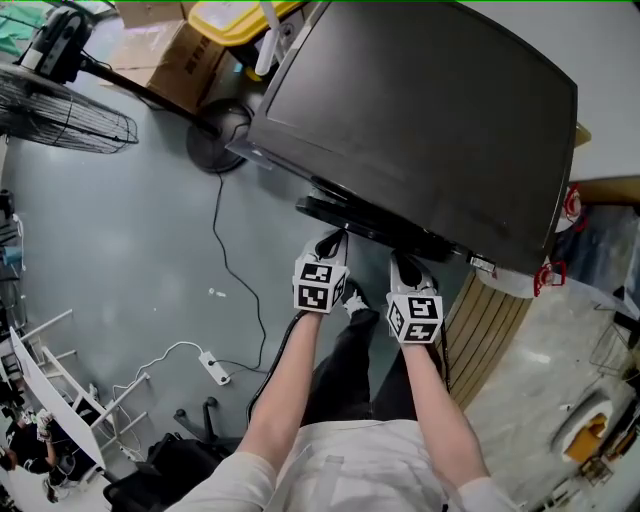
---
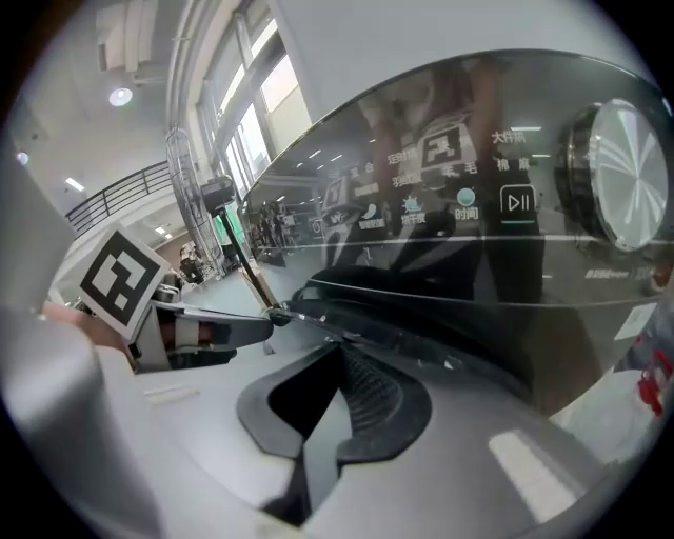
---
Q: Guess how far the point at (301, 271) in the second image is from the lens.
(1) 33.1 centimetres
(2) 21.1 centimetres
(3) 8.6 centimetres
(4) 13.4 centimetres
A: 2
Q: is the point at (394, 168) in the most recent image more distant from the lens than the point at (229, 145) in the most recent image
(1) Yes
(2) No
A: 2
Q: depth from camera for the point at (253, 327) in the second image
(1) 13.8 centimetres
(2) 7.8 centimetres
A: 1
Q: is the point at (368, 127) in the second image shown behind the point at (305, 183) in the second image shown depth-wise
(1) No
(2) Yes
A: 1
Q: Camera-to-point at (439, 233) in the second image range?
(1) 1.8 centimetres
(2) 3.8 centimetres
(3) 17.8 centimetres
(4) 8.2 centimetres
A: 4
